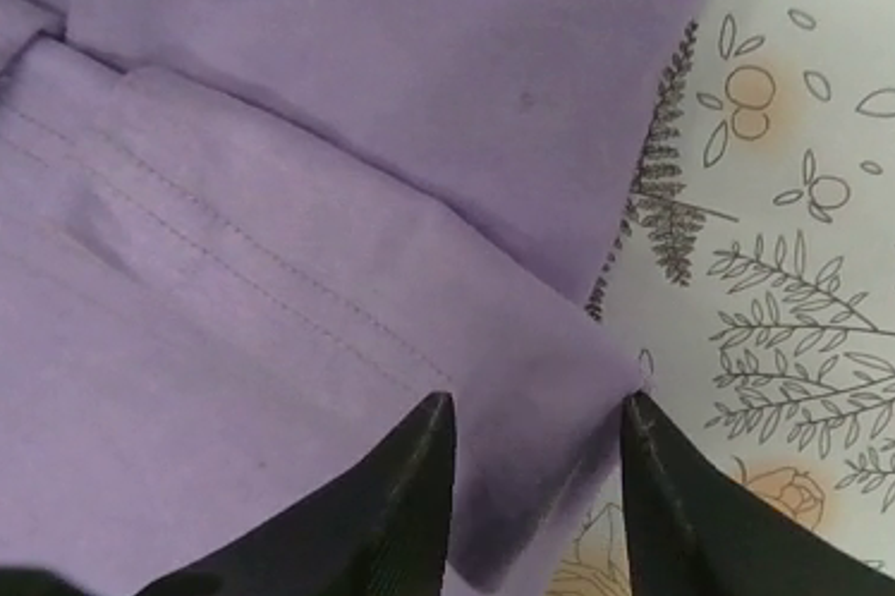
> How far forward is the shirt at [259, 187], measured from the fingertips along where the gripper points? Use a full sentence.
Looking down the gripper's axis, the fingertips are behind the shirt at [259, 187] by 2 in.
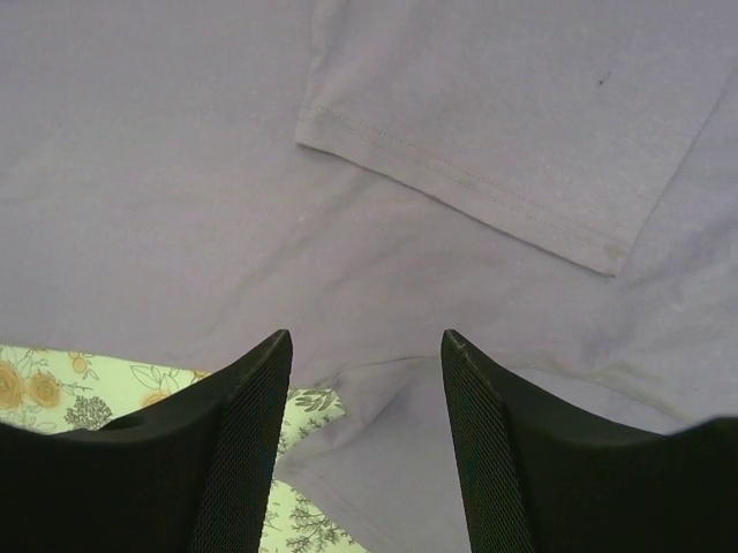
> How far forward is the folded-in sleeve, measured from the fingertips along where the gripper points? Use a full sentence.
Looking down the gripper's axis, the fingertips are behind the folded-in sleeve by 5 in.
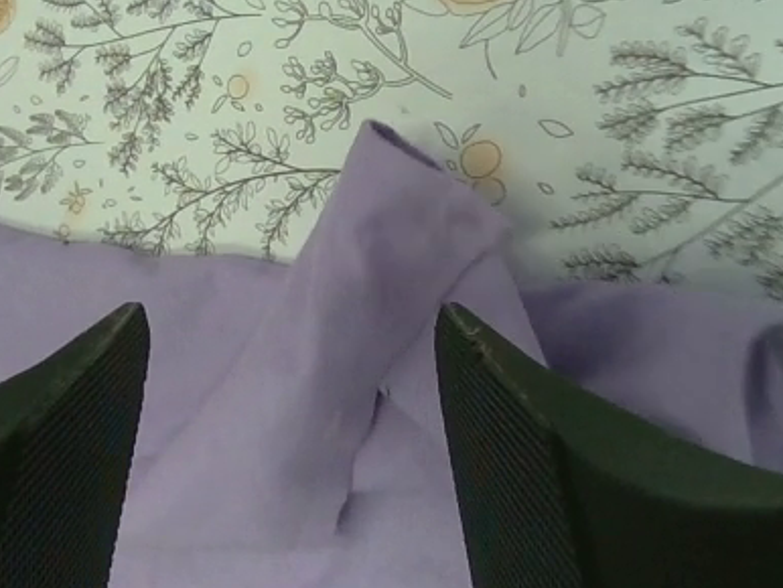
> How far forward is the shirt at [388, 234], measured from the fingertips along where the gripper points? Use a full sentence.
Looking down the gripper's axis, the fingertips are behind the shirt at [388, 234] by 2 in.
